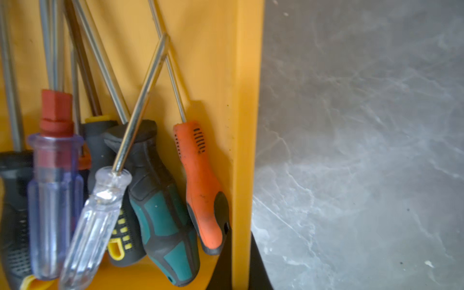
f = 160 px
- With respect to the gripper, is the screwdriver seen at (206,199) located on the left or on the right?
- Left.
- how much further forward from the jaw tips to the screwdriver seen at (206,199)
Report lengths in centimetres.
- Around 1.4 centimetres.
